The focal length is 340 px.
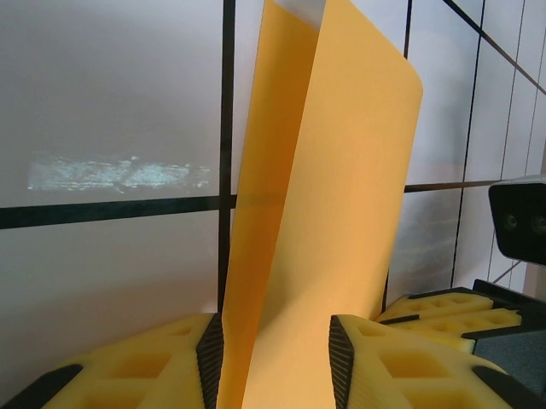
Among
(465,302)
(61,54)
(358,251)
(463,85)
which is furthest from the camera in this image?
(463,85)

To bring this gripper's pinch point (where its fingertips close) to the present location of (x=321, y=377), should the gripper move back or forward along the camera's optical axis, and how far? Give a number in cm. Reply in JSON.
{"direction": "forward", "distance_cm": 4.0}

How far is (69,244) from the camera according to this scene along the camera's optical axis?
70mm

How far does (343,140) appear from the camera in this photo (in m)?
0.119

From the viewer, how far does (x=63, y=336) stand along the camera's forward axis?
7.1 cm

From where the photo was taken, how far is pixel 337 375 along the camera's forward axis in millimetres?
89

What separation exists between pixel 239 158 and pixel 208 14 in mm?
38

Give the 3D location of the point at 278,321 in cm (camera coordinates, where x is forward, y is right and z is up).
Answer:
(11.2, 0.2, -3.8)

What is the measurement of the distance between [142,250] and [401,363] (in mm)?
64

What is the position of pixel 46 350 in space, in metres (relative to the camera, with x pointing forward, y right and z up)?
(0.070, -0.047, -0.030)

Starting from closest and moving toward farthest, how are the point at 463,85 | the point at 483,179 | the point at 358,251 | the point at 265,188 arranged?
the point at 265,188, the point at 358,251, the point at 463,85, the point at 483,179

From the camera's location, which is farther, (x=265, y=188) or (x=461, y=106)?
(x=461, y=106)

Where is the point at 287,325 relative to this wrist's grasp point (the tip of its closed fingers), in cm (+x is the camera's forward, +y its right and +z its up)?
(2.1, 0.4, -0.6)

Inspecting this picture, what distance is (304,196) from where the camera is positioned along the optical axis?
110 mm

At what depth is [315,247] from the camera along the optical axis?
0.119m

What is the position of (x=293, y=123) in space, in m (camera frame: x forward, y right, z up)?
(0.108, 0.007, 0.026)

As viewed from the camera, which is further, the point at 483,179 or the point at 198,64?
the point at 483,179

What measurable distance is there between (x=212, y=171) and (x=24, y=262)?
0.152 feet

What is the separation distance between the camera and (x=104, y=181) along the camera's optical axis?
7.3 centimetres

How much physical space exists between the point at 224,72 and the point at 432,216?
16.3cm

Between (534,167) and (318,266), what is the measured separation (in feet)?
1.357

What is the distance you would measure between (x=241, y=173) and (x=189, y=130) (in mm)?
20

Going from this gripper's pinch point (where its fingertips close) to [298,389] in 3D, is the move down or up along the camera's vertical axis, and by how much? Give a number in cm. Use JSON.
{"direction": "down", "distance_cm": 3.4}

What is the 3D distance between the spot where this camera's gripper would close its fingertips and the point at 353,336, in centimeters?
2.5

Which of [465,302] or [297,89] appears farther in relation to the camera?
[465,302]

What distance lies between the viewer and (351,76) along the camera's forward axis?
4.58 inches

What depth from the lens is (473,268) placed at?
275mm
